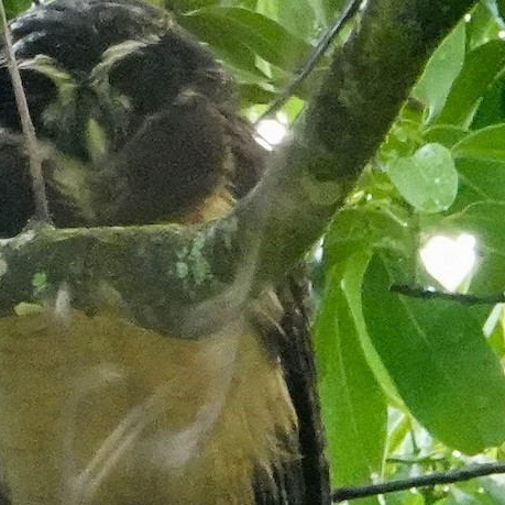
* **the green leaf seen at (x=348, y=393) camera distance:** 1.260 m
